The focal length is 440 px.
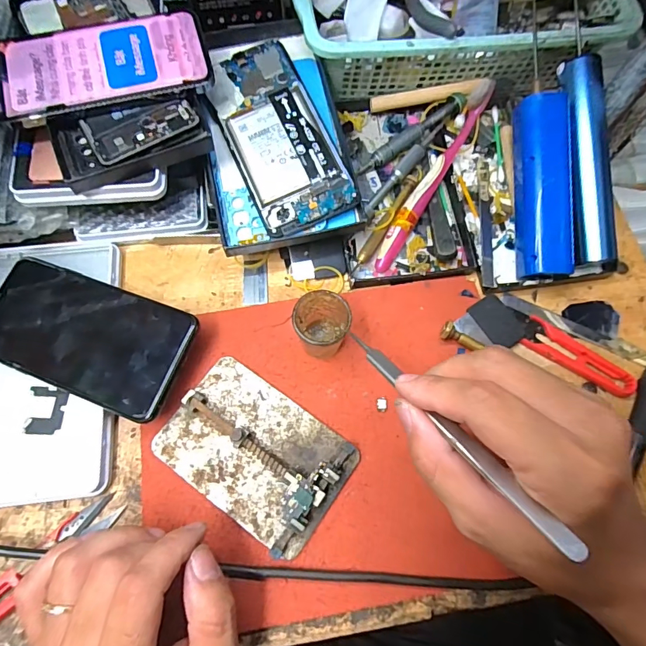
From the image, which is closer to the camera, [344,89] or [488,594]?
[488,594]

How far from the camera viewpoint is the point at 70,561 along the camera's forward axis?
21.4 centimetres

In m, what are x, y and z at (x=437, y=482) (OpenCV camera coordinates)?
(0.053, 0.073, 0.202)

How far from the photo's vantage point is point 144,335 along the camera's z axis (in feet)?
0.941

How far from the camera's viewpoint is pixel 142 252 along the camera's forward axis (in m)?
0.346

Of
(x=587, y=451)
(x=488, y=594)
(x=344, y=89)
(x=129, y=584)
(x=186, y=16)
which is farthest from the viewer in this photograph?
(x=344, y=89)

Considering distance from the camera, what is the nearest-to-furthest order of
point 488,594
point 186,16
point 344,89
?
point 488,594 → point 186,16 → point 344,89

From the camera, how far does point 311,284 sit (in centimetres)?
33.8

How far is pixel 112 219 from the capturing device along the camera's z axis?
333mm

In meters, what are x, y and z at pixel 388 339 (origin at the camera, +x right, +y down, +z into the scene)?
(0.048, 0.012, 0.321)

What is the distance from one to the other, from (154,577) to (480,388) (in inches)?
6.73

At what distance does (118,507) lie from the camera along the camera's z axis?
28.1 centimetres

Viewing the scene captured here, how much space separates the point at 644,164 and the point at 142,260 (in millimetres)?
549

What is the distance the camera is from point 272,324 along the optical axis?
1.055 ft

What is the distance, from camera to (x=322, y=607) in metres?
0.261

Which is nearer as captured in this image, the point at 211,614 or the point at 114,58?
the point at 211,614

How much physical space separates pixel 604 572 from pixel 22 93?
0.411m

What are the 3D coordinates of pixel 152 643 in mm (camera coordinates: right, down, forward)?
(-76, 144, 195)

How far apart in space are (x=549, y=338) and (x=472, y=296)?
64mm

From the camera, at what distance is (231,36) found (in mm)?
360

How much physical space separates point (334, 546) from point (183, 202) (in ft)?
0.888

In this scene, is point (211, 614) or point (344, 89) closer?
point (211, 614)

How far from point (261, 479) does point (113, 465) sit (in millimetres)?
100
